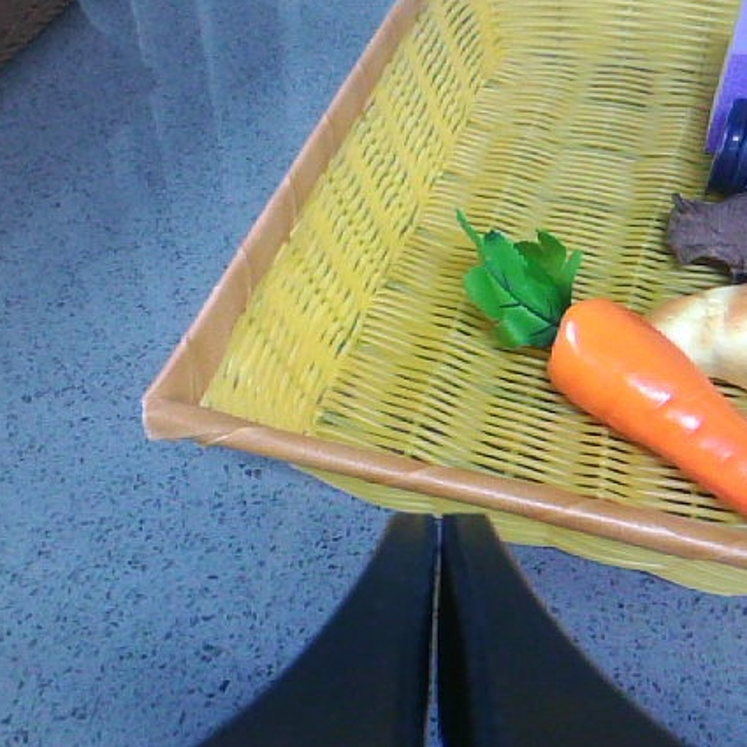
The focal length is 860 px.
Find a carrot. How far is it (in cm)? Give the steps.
Position in the image: (616, 368)
Edge pixels: (623, 435), (691, 361)
Apparent span = √((691 − 623)² + (435 − 361)²) = 100 px
Physical span ≈ 3.6 cm
Depth = focal length × physical span ÷ apparent span = 860 × 3.6 ÷ 100 = 31.0 cm
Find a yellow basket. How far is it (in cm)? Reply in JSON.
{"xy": [526, 97], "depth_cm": 47.5}
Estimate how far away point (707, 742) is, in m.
0.269
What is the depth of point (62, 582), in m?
0.294
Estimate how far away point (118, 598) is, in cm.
29.2
